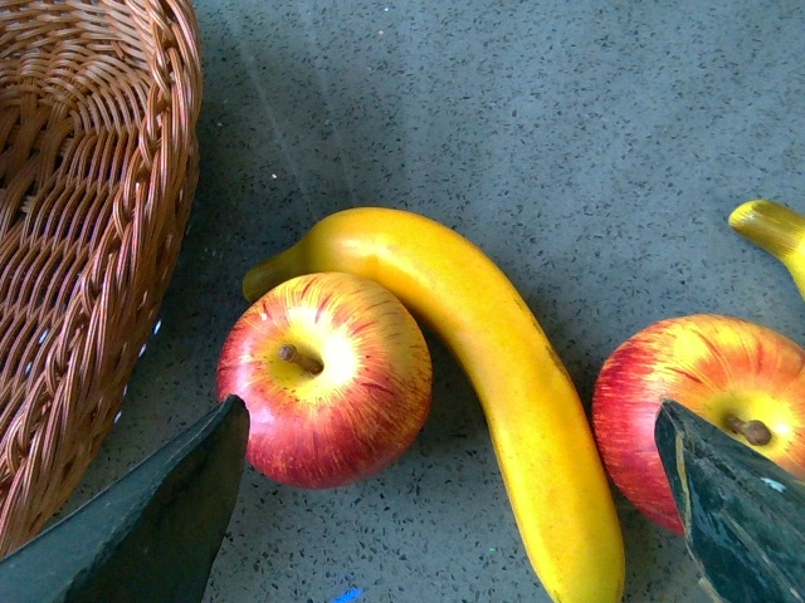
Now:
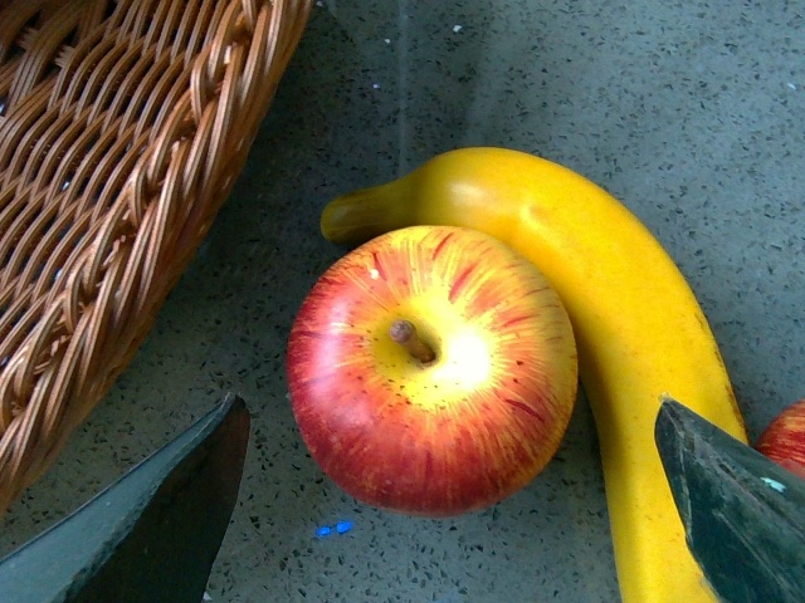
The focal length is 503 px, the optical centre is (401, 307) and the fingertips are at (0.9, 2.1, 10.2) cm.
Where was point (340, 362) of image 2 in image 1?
[247, 382]
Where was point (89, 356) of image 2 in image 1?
[67, 411]
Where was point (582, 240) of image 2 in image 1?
[424, 262]
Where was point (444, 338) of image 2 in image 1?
[321, 352]
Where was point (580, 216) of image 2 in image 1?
[420, 246]
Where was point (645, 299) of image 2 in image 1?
[476, 296]
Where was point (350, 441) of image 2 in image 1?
[260, 435]
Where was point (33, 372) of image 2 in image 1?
[29, 431]
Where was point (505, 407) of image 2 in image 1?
[362, 389]
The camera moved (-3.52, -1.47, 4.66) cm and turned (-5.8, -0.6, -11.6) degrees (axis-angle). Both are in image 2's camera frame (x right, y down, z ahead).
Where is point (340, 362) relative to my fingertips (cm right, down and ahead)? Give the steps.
In image 1: (247, 382)
Lens distortion: small
Corrected for the turn = (247, 382) rotated by (5.8, 0.6, 11.6) degrees = (247, 299)
Disparity in x = 247 − 340 = -93 px
Pixels from centre = 247 − 401 = -154 px
Depth = (focal length × move right − pixels from centre × move ahead) / disparity = (503 × (-3.52) − (-154) × 4.66) / (-93) = (-1770.56 − (-717.64)) / (-93) = -1052.92 / (-93) = 11.3 cm
Right of the camera = (x − centre x) × depth / focal length = (340 − 401) × 11.3 / 503 = -1.4 cm
Down from the camera = (y − centre y) × depth / focal length = (362 − 307) × 11.3 / 503 = 1.2 cm
Offset = (right, down, depth) − fingertips = (-1.4, 1.2, 11.3) − (0.9, 2.1, 10.2) = (-2.3, -0.9, 1.1) cm
If I closed now, would that point be between the fingertips? maybe
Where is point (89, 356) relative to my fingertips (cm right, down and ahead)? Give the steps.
In image 1: (67, 411)
Lens distortion: small
Corrected for the turn = (67, 411) rotated by (5.8, 0.6, 11.6) degrees = (69, 291)
Disparity in y = 291 − 356 = -65 px
Pixels from centre = 291 − 307 = -16 px
Depth = (focal length × move down − pixels from centre × move ahead) / disparity = (503 × (-1.47) − (-16) × 4.66) / (-65) = (-739.41 − (-74.56)) / (-65) = -664.85 / (-65) = 10.2 cm
Right of the camera = (x − centre x) × depth / focal length = (89 − 401) × 10.2 / 503 = -6.3 cm
Down from the camera = (y − centre y) × depth / focal length = (356 − 307) × 10.2 / 503 = 1.0 cm
Offset = (right, down, depth) − fingertips = (-6.3, 1.0, 10.2) − (0.9, 2.1, 10.2) = (-7.2, -1.1, 0.0) cm
If I closed now, would that point be between the fingertips? no
